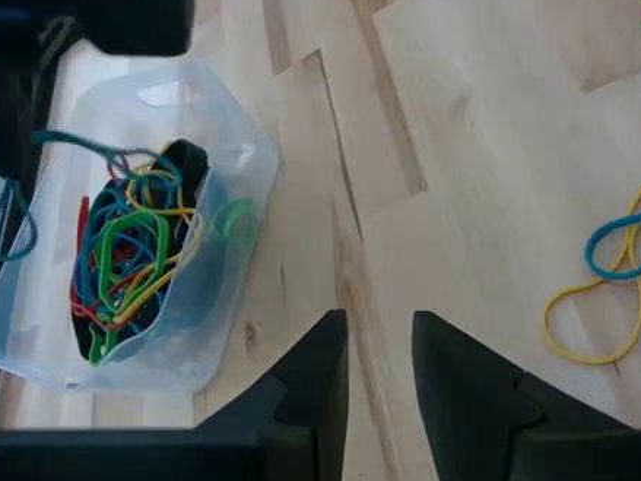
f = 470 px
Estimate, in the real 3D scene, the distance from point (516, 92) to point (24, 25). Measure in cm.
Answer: About 22.6 cm apart.
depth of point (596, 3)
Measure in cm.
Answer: Its depth is about 24.3 cm.
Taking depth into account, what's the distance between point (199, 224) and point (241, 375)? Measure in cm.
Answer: About 9.1 cm.
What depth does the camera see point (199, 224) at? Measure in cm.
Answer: About 27.7 cm.
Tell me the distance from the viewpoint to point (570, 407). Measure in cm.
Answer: I'd estimate 6.2 cm.
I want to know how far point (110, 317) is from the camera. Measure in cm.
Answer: Roughly 29.2 cm.
